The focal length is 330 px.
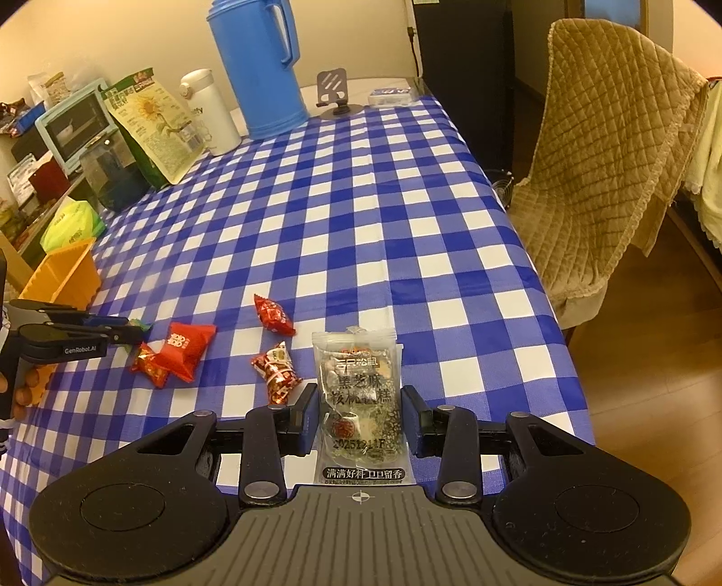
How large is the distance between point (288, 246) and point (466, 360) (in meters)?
0.217

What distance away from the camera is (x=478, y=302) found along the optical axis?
260 millimetres

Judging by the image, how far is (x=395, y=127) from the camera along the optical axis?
489 mm

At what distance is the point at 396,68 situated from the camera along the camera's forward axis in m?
1.043

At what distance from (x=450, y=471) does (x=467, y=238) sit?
10.85 inches

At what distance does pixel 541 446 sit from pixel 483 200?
31.7cm

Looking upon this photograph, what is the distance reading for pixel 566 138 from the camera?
0.618m

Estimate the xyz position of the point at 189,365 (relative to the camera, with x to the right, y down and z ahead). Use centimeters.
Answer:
(-14.3, 4.5, 25.7)

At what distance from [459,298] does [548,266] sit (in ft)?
1.766

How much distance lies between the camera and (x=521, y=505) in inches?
1.95

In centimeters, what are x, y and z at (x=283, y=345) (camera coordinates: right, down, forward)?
(-5.8, 2.5, 25.3)

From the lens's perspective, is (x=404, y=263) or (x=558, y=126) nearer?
(x=404, y=263)

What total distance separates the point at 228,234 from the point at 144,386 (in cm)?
20.8

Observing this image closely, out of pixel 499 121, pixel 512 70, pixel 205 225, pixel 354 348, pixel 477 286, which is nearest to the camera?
pixel 354 348

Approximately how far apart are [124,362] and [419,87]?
747 mm

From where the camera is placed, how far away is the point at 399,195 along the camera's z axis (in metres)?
0.366

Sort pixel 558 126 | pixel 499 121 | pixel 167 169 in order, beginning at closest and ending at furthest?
pixel 167 169, pixel 558 126, pixel 499 121

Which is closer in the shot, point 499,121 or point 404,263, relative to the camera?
point 404,263

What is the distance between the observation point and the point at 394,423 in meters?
0.128

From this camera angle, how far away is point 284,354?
251 millimetres

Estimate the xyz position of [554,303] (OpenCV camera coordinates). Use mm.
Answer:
(432, -20, 659)

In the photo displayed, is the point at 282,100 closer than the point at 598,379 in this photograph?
Yes

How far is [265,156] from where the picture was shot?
513 millimetres
